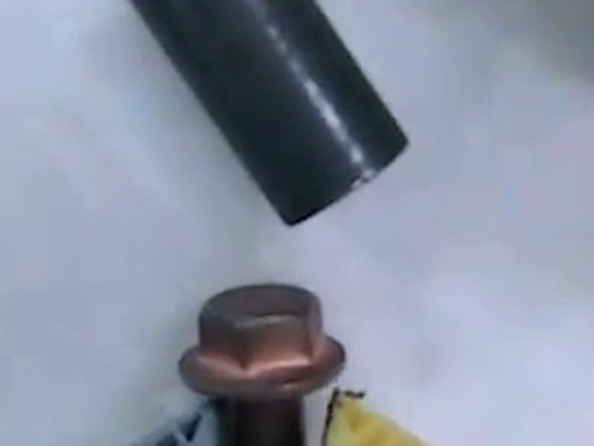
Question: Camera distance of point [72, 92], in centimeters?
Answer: Around 14.3 cm.

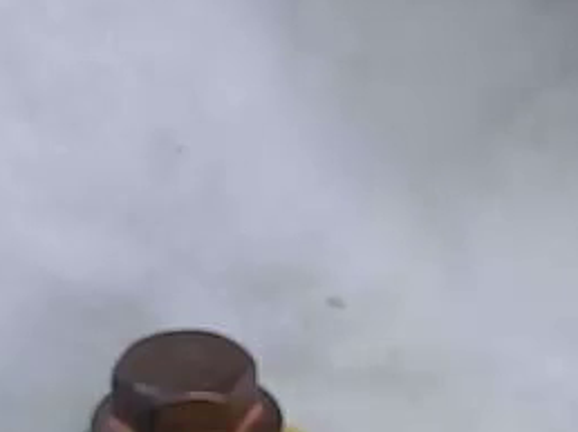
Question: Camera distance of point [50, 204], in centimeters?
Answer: Around 14.4 cm.

